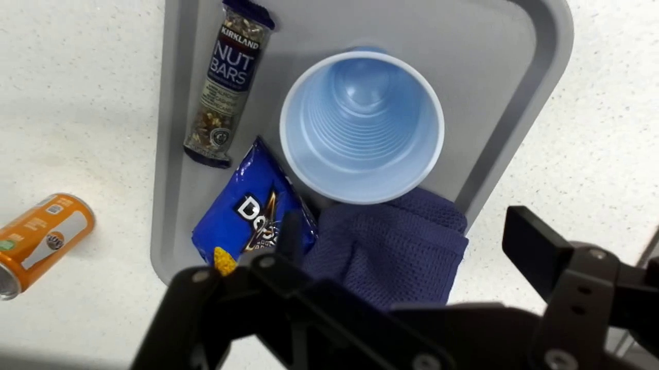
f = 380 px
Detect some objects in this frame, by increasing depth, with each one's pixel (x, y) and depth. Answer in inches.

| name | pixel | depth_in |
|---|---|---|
| dark blue cloth | [410, 247] | 11.7 |
| gray tray | [492, 66] | 11.8 |
| light blue plastic cup | [360, 125] | 12.4 |
| blue chip bag | [247, 216] | 13.6 |
| orange soda can | [33, 242] | 13.8 |

